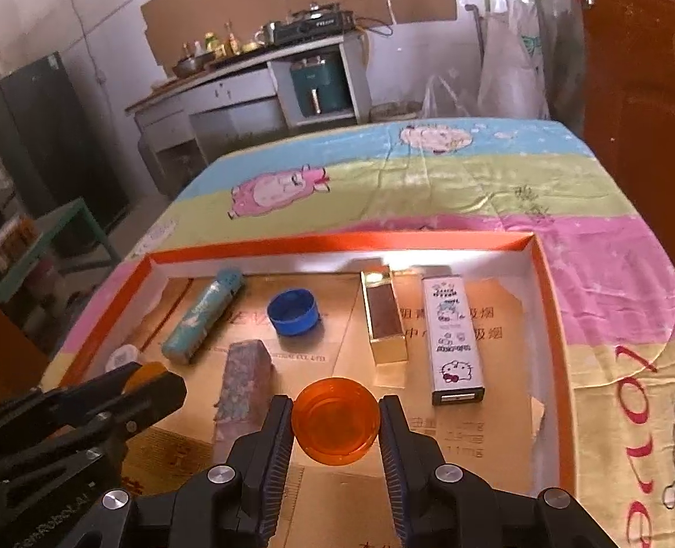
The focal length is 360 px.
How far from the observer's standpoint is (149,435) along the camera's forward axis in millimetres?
171

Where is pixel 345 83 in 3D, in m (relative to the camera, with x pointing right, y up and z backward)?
(0.037, 0.869, -1.459)

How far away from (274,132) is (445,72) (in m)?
0.962

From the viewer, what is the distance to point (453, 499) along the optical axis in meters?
0.066

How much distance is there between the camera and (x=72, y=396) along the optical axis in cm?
13.3

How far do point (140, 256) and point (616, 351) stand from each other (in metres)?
0.430

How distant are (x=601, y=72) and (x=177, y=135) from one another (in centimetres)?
181.7

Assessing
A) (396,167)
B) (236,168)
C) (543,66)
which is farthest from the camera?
(543,66)

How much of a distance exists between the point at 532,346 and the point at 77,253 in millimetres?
2719

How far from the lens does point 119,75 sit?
1893 millimetres

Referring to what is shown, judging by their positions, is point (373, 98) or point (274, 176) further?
point (373, 98)

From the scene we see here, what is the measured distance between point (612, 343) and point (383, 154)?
1.005 ft

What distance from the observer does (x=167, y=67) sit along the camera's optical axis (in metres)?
1.839

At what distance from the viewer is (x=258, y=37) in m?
1.631

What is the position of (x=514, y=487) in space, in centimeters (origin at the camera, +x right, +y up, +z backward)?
(7.5, -8.7, -11.7)

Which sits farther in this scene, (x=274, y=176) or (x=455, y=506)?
(x=274, y=176)

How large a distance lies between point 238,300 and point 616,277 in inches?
10.51

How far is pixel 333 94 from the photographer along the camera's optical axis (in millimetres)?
1495

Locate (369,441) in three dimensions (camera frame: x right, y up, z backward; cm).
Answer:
(1.1, -5.7, -11.2)

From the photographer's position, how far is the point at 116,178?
7.615 feet

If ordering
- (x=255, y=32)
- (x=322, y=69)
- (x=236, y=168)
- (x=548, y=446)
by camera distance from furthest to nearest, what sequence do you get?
(x=255, y=32) > (x=322, y=69) > (x=236, y=168) > (x=548, y=446)

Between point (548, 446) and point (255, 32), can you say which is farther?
point (255, 32)

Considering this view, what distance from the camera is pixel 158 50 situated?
5.789 feet
